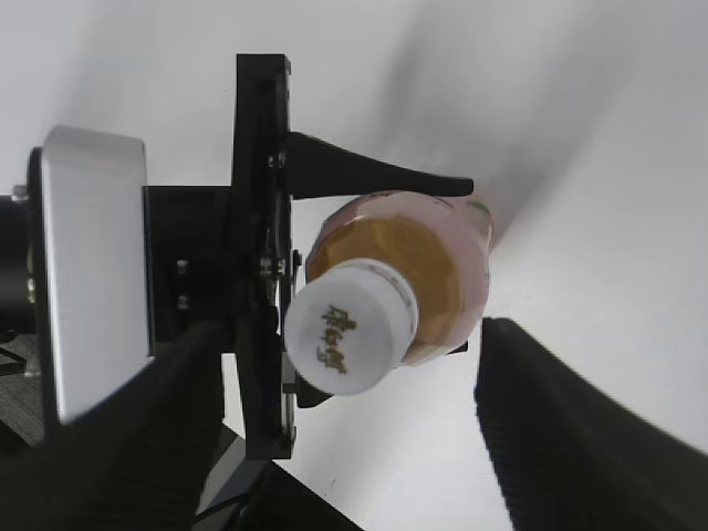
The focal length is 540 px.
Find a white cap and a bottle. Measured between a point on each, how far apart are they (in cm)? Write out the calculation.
White cap: pixel (352, 320), depth ≈ 11.7 cm
Bottle: pixel (394, 293), depth ≈ 12.3 cm
Gap across the image ≈ 1.1 cm
Depth gap = 12.3 - 11.7 = 0.6 cm
Straight-line distance = √(gap across the image² + depth gap²) = √(1.1² + 0.6²) = 1.3 cm
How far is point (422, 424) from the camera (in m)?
0.36
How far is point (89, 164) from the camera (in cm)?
12.0
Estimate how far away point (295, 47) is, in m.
0.37
